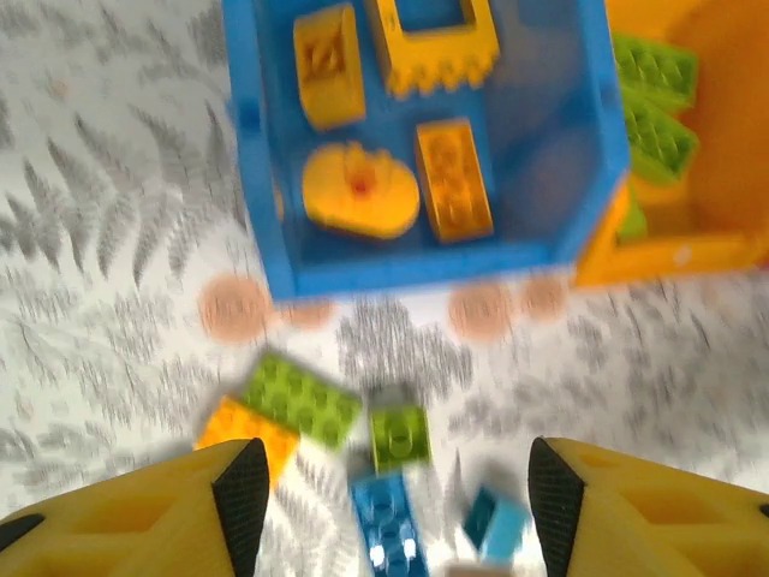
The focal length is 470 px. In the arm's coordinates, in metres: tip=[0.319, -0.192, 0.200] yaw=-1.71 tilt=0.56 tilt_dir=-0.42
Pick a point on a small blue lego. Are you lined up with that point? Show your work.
Small blue lego: at (386, 519)
Spot straight below the gripper: (342, 374)
Gap right in the image ≈ 0.022 m
Gap up in the image ≈ -0.077 m
Image right, in the arm's axes = (cos(yaw), sin(yaw)) = (cos(-1.71), sin(-1.71)) = (-0.139, -0.990)
Image up, in the arm's axes = (-sin(yaw), cos(yaw)) = (0.990, -0.139)
Move = gap right × image right + gap up × image up = 0.022 × (-0.139, -0.990) + (-0.077) × (0.990, -0.139) = (-0.079, -0.011) m
Goal = tip + move = (0.319, -0.192) + (-0.079, -0.011) = (0.240, -0.203) m
Distance to move = √((-0.079)² + (-0.011)²) = 0.080 m
Lined up (within 0.02 m)? 0.080 ≥ 0.02, so no
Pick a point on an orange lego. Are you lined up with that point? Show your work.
Orange lego: at (447, 159)
Spot straight below the gripper: (342, 374)
Gap right in the image ≈ 0.060 m
Gap up in the image ≈ 0.125 m
Image right, in the arm's axes = (cos(yaw), sin(yaw)) = (cos(-1.71), sin(-1.71)) = (-0.139, -0.990)
Image up, in the arm's axes = (-sin(yaw), cos(yaw)) = (0.990, -0.139)
Move = gap right × image right + gap up × image up = 0.060 × (-0.139, -0.990) + 0.125 × (0.990, -0.139) = (0.115, -0.077) m
Goal = tip + move = (0.319, -0.192) + (0.115, -0.077) = (0.434, -0.269) m
Distance to move = √(0.115² + (-0.077)²) = 0.138 m
Lined up (within 0.02 m)? 0.138 ≥ 0.02, so no
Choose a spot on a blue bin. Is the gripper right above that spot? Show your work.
Blue bin: at (546, 114)
Spot straight below the gripper: (342, 374)
Gap right in the image ≈ 0.094 m
Gap up in the image ≈ 0.128 m
Image right, in the arm's axes = (cos(yaw), sin(yaw)) = (cos(-1.71), sin(-1.71)) = (-0.139, -0.990)
Image up, in the arm's axes = (-sin(yaw), cos(yaw)) = (0.990, -0.139)
Move = gap right × image right + gap up × image up = 0.094 × (-0.139, -0.990) + 0.128 × (0.990, -0.139) = (0.114, -0.111) m
Goal = tip + move = (0.319, -0.192) + (0.114, -0.111) = (0.433, -0.303) m
Distance to move = √(0.114² + (-0.111)²) = 0.159 m
Lined up (within 0.02 m)? 0.159 ≥ 0.02, so no
